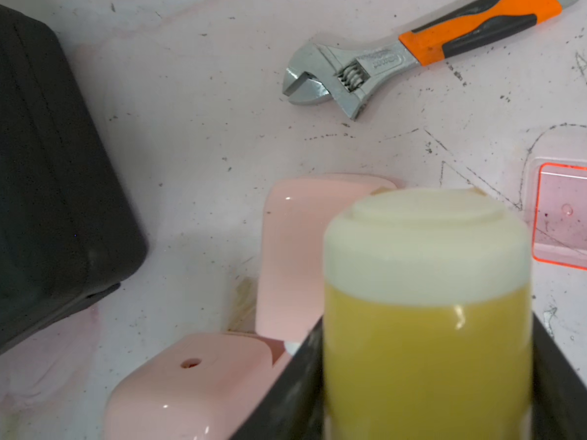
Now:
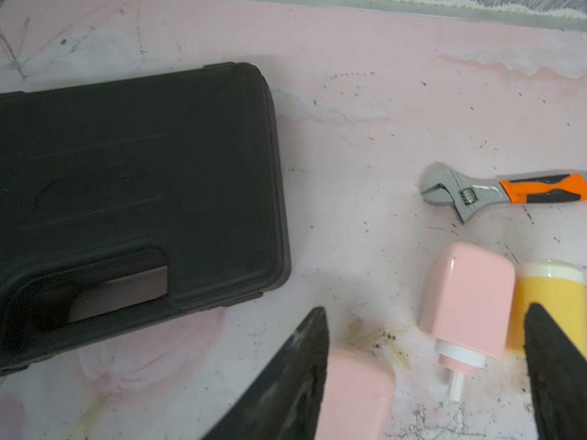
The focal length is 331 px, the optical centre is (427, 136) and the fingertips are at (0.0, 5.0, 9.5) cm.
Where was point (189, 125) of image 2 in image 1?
out of view
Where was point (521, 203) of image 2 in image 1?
[439, 60]
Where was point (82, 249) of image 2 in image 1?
out of view
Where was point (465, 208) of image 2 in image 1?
[348, 97]
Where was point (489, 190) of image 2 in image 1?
[385, 57]
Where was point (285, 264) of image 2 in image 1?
[103, 257]
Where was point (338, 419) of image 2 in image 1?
out of view
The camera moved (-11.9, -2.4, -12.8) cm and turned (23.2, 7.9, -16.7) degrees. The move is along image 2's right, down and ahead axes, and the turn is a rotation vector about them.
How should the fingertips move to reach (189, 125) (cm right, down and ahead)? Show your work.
Same point in image 1: out of view, so can't triangulate
Estimated depth ≈ 26.9 cm
Right of the camera = (x − centre x) × depth / focal length = (189 − 427) × 26.9 / 331 = -19.3 cm
Down from the camera = (y − centre y) × depth / focal length = (125 − 136) × 26.9 / 331 = -0.9 cm
From the fingertips = (right, down, depth) − fingertips = (-19.3, -0.9, 26.9) − (0.0, 5.0, 9.5) = (-19.3, -5.9, 17.4) cm
Is that point where the fingertips would close? no
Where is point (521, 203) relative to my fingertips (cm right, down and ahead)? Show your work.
Same point in image 1: (439, 60)
Lens distortion: small
With the camera's turn undone = (439, 60) rotated by (-23.2, -7.9, 16.7) degrees = (395, 194)
Shift in x = 395 − 521 = -126 px
Pixels from centre = 395 − 427 = -32 px
Depth = (focal length × move right − pixels from centre × move ahead) / shift = (331 × (-11.9) − (-32) × (-12.8)) / (-126) = (-3938.9 − 409.6) / (-126) = -4348.5 / (-126) = 34.5 cm
Right of the camera ≈ 9.8 cm
Down from the camera ≈ 6.5 cm
From the fingertips = (right, down, depth) − fingertips = (9.8, 6.5, 34.5) − (0.0, 5.0, 9.5) = (9.8, 1.5, 25.0) cm
Is that point where the fingertips would close? no
